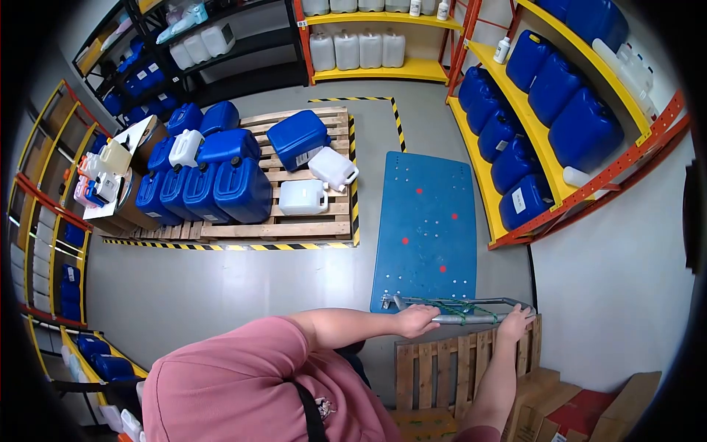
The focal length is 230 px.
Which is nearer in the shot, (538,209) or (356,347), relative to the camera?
(538,209)

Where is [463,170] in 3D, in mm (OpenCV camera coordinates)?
(803, -348, 1537)

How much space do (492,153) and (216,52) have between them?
2880 mm

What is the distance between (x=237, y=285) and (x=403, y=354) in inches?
50.48

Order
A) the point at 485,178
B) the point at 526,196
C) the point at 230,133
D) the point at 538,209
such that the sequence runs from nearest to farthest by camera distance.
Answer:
the point at 538,209 → the point at 526,196 → the point at 230,133 → the point at 485,178

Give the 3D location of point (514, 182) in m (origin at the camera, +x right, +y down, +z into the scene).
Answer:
(1.067, -0.233, 1.251)

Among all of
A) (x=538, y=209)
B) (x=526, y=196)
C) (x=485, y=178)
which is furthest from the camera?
(x=485, y=178)

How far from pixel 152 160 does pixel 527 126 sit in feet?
8.74

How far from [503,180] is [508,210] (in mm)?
221

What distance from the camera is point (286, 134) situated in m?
1.44

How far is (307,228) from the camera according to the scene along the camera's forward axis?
1.43 metres

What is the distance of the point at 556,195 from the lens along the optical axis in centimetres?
76.0

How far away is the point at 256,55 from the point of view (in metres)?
1.73

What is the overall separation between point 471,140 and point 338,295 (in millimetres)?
1610

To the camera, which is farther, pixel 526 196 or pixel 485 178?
pixel 485 178

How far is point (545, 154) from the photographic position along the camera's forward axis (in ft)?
2.67

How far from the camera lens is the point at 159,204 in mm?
1199

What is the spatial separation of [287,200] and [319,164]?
0.33m

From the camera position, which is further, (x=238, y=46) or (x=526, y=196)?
(x=238, y=46)

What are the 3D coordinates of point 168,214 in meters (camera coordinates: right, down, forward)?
(-1.465, -0.018, 1.315)

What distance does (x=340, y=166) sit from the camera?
57.44 inches

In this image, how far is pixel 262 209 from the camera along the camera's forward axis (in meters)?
1.33

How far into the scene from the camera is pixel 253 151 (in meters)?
1.42
